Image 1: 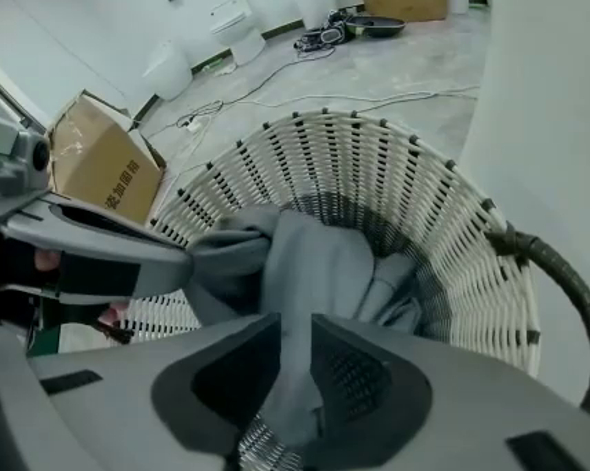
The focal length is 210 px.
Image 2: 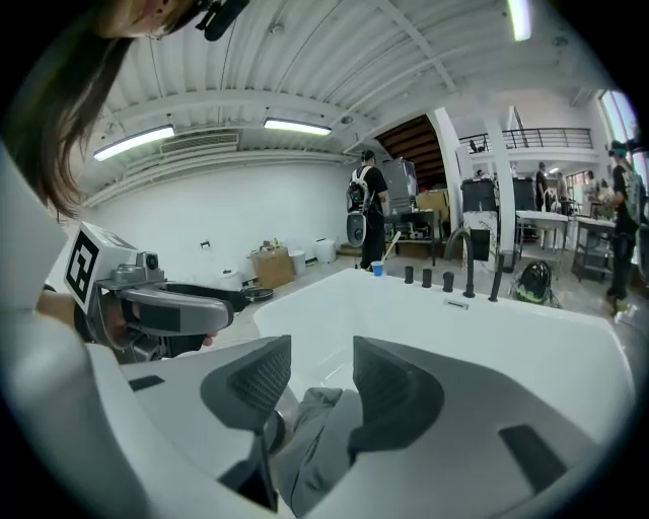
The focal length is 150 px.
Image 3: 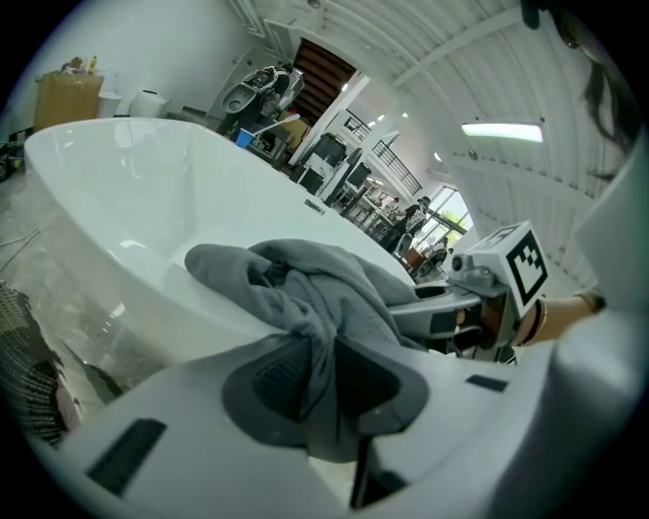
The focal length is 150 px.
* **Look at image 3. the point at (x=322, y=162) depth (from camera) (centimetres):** 209.4
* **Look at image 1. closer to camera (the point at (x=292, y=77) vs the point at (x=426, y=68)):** point at (x=426, y=68)
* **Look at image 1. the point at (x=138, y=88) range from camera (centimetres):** 202.1
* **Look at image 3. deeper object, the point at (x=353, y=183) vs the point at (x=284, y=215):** point at (x=353, y=183)
